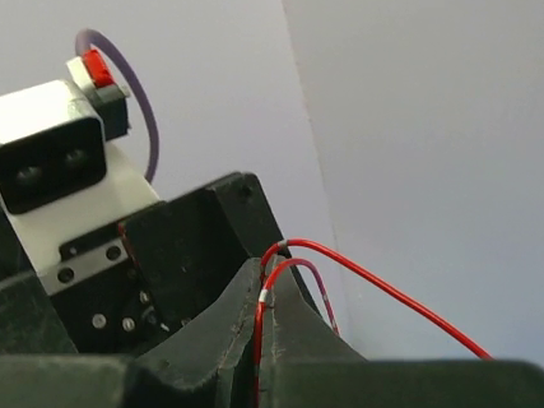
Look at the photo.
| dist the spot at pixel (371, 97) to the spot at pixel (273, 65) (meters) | 0.16 |
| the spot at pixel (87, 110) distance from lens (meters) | 0.19 |
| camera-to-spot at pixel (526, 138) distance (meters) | 0.35 |
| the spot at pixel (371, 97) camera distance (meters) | 0.51 |
